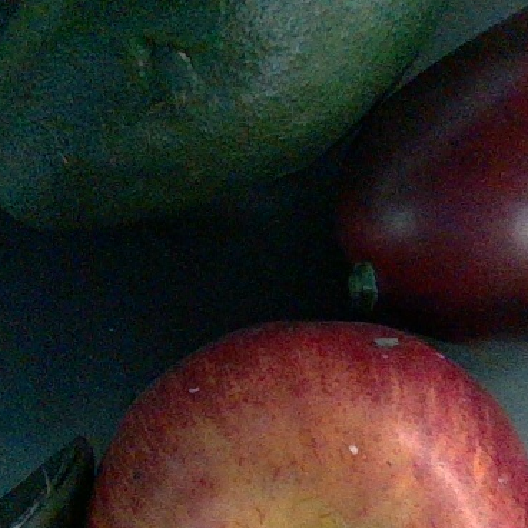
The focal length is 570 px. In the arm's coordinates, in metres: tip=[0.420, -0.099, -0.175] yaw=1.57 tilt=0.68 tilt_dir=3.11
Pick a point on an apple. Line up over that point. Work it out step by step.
Apple: at (316, 515)
Spot straight below the gripper: (324, 462)
Gap right in the image ≈ -0.004 m
Gap up in the image ≈ -0.004 m
Image right, in the arm's axes = (cos(yaw), sin(yaw)) = (cos(1.57), sin(1.57)) = (0.001, 1.000)
Image up, in the arm's axes = (-sin(yaw), cos(yaw)) = (-1.000, 0.001)
Move = gap right × image right + gap up × image up = -0.004 × (0.001, 1.000) + (-0.004) × (-1.000, 0.001) = (0.004, -0.004) m
New position = tip + move = (0.420, -0.099) + (0.004, -0.004) = (0.424, -0.103) m
Distance to move = √(0.004² + (-0.004)²) = 0.006 m
Lined up before moving (within 0.02 m)? 0.006 < 0.02, so yes
